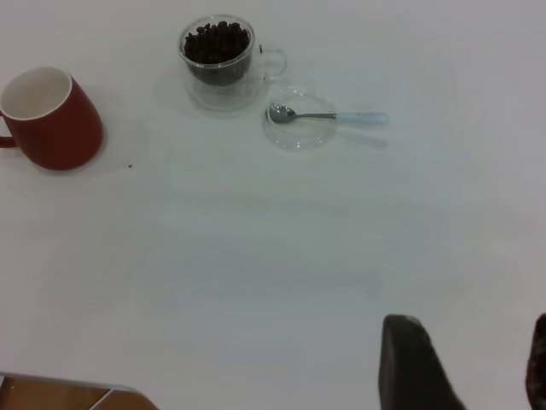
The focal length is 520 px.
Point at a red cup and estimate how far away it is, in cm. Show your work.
Position in the image: (52, 120)
Opposite edges: (51, 67), (51, 169)
Apparent span = 169 − 67 = 102 px
True span ≈ 10.9 cm
Depth = focal length × true span / apparent span = 520 × 10.9 / 102 = 55.6 cm
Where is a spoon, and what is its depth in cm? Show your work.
Position in the image: (281, 114)
Opposite edges: (268, 113), (387, 122)
Apparent span = √((387 − 268)² + (122 − 113)²) = 119 px
True span ≈ 13.6 cm
Depth = focal length × true span / apparent span = 520 × 13.6 / 119 = 59.4 cm
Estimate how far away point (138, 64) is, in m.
0.67
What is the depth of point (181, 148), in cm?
59.3
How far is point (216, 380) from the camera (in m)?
0.46
